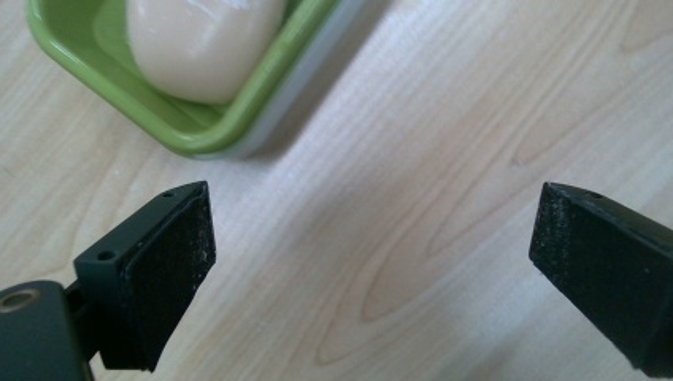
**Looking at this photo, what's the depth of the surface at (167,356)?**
0.165 m

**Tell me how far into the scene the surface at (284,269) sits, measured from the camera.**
0.154 m

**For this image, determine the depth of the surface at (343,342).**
0.153 m

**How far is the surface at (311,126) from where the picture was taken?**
0.149 m

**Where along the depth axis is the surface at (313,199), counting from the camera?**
0.151 m

